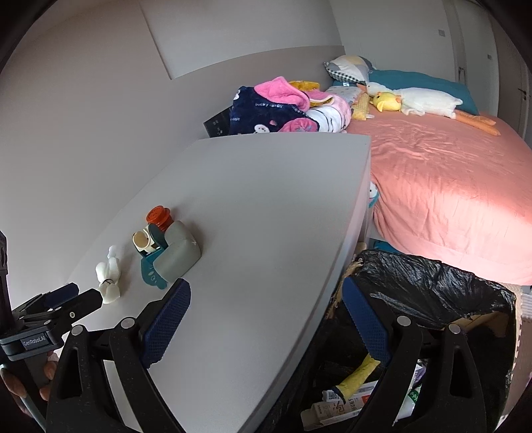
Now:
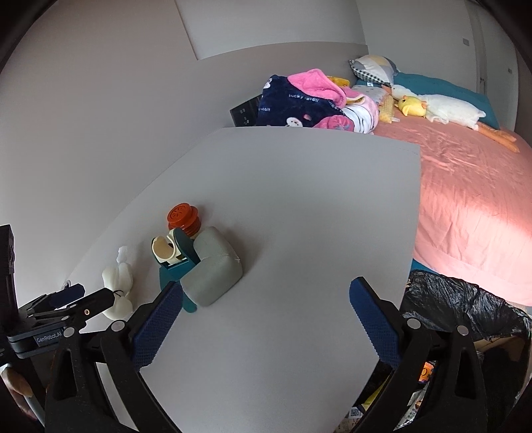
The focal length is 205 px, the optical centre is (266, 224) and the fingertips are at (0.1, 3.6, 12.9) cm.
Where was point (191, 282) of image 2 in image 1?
[160, 262]
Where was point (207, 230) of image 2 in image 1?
[174, 223]
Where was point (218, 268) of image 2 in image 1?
[180, 250]
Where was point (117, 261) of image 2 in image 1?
[108, 257]
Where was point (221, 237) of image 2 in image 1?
[183, 227]
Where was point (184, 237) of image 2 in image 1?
[157, 230]
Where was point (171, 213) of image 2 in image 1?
[149, 214]
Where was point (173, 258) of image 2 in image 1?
[148, 247]
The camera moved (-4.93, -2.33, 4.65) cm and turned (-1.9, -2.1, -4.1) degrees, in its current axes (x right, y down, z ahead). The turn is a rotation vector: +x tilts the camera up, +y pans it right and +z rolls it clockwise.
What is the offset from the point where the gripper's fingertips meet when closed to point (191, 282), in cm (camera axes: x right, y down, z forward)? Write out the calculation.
In image 1: (160, 262)
Lens distortion: large, but it mostly cancels out here
With the camera's turn undone = (160, 262) rotated by (1.9, 2.1, 4.1) degrees = (168, 247)
Parallax in y = 247 - 282 = -35 px
Pixels from centre = 247 - 224 = 23 px
Depth = (focal length · move down - pixels from centre · move ahead) / parallax = (205 · (-2.33) - 23 · 4.65) / (-35) = (-477.65 - 106.95) / (-35) = -584.6 / (-35) = 16.7 cm
Right of the camera ≈ -6.6 cm
Down from the camera ≈ 5.1 cm
From the fingertips = (right, down, depth) - fingertips = (-6.6, 5.1, 16.7) - (0.1, 3.6, 12.9) = (-6.7, 1.5, 3.8) cm
Between the fingers? no
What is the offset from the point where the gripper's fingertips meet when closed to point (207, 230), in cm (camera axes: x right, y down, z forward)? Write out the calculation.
In image 1: (174, 223)
Lens distortion: too large to triangulate
Depth ≈ 20.3 cm
Right of the camera ≈ -6.0 cm
Down from the camera ≈ 0.6 cm
From the fingertips = (right, down, depth) - fingertips = (-6.0, 0.6, 20.3) - (0.1, 3.6, 12.9) = (-6.1, -3.0, 7.4) cm
Between the fingers? no
